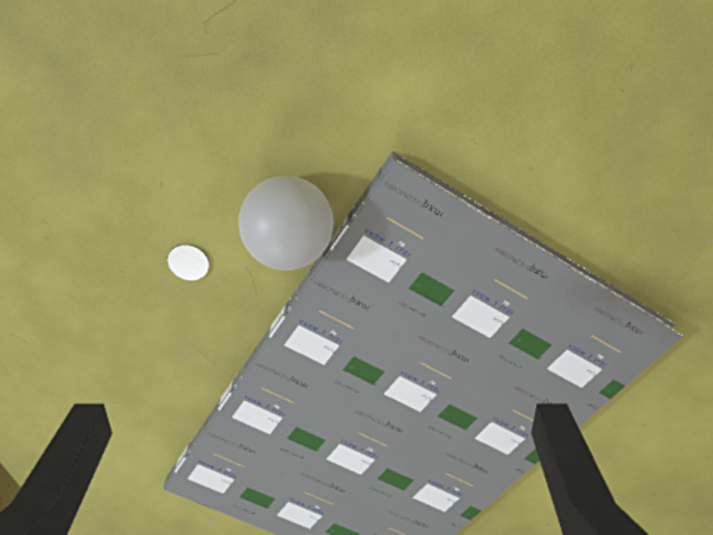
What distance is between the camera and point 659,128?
0.261m

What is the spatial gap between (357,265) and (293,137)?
64mm

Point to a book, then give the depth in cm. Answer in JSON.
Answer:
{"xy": [412, 371], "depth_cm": 32.1}

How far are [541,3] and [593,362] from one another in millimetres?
173

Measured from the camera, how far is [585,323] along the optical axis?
0.991 feet

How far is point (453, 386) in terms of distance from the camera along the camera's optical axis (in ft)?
1.067

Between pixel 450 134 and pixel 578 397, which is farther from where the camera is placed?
pixel 578 397

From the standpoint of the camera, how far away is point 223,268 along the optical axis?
303mm

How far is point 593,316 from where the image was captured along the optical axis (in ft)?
0.984

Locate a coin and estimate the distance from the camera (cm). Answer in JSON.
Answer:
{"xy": [188, 261], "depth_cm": 29.9}

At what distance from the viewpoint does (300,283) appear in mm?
306

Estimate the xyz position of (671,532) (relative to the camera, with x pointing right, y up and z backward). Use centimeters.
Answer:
(20.0, -16.8, -39.9)

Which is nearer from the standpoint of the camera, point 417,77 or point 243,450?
point 417,77

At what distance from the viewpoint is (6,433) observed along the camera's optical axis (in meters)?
0.367

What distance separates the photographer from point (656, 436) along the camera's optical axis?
13.97 inches

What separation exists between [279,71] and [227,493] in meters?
0.250

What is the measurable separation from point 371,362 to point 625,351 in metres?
0.126

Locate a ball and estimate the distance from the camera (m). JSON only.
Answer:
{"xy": [286, 223], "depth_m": 0.247}

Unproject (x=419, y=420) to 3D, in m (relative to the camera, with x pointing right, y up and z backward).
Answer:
(0.034, -0.082, -0.338)

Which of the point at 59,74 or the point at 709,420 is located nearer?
the point at 59,74
